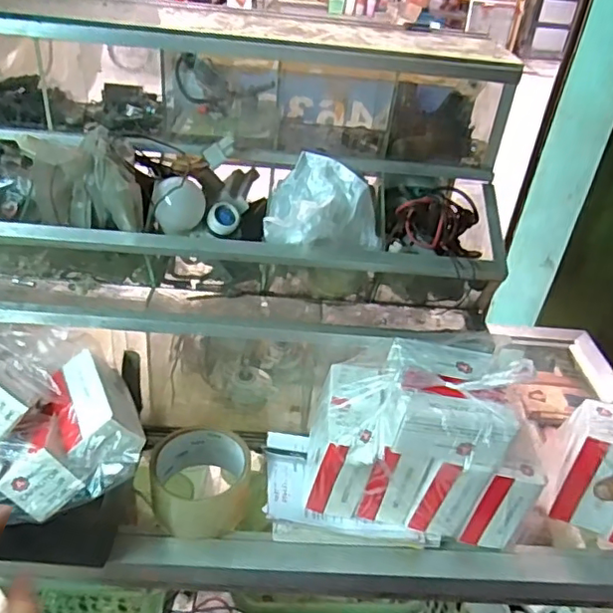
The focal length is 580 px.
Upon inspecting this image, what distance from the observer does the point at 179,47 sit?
0.487 meters

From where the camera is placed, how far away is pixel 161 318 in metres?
0.502

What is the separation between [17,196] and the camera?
1.742 ft

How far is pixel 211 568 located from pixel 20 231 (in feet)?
1.041

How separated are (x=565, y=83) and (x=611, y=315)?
361mm

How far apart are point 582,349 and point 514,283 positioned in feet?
0.785

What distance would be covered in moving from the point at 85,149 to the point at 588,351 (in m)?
0.666

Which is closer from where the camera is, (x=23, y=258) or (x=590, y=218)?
(x=23, y=258)

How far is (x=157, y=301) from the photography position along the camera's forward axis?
518mm

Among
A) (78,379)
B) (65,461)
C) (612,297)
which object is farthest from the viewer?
(612,297)

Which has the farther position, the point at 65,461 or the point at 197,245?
the point at 197,245

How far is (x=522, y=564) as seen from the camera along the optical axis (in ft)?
1.652

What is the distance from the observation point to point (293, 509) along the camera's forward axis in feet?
1.634

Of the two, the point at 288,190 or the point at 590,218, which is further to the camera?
the point at 590,218

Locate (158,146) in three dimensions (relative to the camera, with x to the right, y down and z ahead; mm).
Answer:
(-132, -143, 517)

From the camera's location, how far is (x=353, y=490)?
48.3 centimetres

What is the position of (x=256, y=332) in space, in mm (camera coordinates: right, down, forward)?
(-45, 23, 514)

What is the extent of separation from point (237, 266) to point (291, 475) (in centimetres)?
19.7

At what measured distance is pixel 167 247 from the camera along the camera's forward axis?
1.584 feet

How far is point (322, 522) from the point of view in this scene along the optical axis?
49.4cm

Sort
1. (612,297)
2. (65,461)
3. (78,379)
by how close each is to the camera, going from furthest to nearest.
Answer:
(612,297)
(78,379)
(65,461)

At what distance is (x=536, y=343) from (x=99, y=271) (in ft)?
1.929

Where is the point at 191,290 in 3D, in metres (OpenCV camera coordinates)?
(-0.106, -0.015, 0.534)
